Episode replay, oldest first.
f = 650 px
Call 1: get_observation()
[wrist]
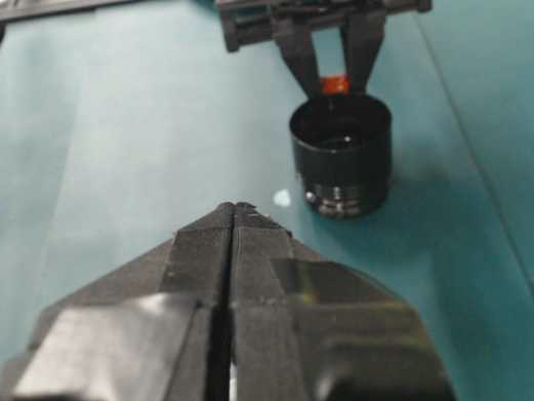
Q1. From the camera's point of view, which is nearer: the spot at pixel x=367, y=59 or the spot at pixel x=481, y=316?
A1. The spot at pixel x=481, y=316 is nearer.

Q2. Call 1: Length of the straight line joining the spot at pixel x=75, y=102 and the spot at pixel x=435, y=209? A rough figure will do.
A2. It's about 0.38 meters.

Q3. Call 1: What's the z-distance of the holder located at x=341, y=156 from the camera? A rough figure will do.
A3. 0.42 meters, roughly.

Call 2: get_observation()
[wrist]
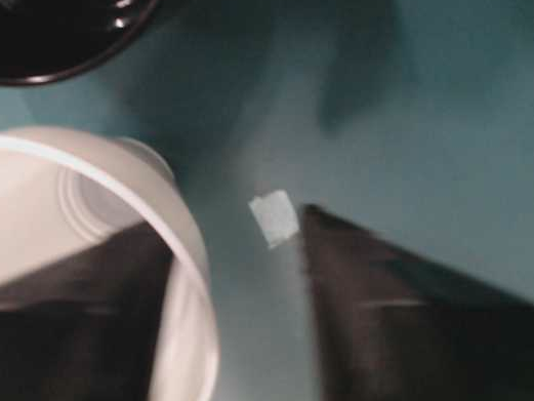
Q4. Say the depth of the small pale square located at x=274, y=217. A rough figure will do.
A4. It's about 0.20 meters away.

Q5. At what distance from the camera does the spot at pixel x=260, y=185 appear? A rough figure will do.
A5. Somewhere near 0.20 meters.

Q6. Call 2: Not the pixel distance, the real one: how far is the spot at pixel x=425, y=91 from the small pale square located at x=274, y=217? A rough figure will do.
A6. Looks like 0.06 meters.

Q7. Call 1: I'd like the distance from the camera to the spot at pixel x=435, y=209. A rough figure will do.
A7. Roughly 0.47 meters.

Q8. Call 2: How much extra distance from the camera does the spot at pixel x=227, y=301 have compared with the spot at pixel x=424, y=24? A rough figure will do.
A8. 0.04 meters behind.

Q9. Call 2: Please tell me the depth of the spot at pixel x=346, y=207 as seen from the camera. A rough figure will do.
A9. 0.20 meters from the camera.

